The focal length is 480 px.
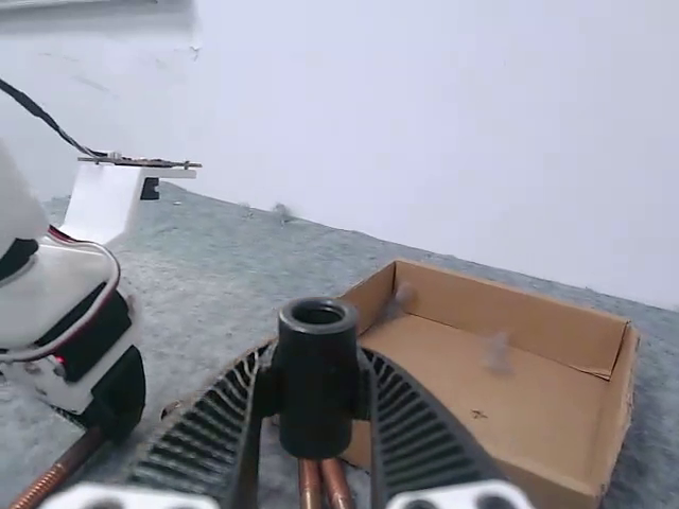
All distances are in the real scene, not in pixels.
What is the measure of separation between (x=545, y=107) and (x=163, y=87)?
468 millimetres

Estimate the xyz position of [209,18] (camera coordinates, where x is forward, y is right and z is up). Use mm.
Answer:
(543, -160, 268)

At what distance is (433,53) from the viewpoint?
41.7 centimetres

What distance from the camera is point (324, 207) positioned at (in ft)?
1.74

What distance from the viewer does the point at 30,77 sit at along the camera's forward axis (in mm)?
772

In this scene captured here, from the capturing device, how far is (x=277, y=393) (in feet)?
0.38

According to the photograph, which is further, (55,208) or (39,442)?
(55,208)

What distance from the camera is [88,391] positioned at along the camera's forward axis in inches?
8.07

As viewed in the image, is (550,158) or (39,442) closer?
(39,442)

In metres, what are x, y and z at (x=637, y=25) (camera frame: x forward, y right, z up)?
(0.336, 0.202, 0.162)

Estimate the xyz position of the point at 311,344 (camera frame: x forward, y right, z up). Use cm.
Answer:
(10.7, -0.9, -2.0)

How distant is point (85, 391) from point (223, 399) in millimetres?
139

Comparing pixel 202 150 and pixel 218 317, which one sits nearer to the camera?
pixel 218 317

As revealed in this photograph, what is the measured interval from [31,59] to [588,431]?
90.2 centimetres

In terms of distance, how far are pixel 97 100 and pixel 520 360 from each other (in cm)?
68.1

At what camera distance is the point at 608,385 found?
28.3cm

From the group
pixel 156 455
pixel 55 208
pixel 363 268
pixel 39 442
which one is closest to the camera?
pixel 156 455

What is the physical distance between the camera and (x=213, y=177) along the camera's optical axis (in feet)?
2.01

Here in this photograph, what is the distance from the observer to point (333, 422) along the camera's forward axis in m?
0.12

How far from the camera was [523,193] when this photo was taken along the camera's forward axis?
0.41 meters

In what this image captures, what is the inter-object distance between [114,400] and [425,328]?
201 mm

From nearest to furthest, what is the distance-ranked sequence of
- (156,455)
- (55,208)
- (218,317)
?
1. (156,455)
2. (218,317)
3. (55,208)

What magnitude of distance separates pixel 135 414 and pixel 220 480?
6.97 inches
